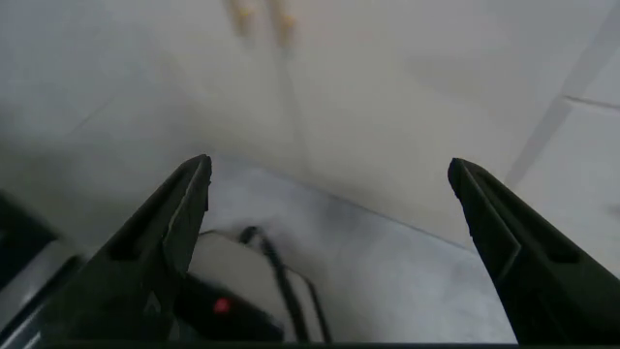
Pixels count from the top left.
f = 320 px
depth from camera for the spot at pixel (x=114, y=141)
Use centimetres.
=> 78.6 centimetres.
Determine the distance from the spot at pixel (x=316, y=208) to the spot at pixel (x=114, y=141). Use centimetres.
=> ~54.0 centimetres
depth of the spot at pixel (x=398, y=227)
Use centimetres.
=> Depth: 78.6 centimetres.
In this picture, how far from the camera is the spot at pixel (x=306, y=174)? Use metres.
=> Looks like 0.875 metres.
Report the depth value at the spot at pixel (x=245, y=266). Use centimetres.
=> I'd estimate 62.6 centimetres.
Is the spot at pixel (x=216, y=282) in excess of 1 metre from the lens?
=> nope
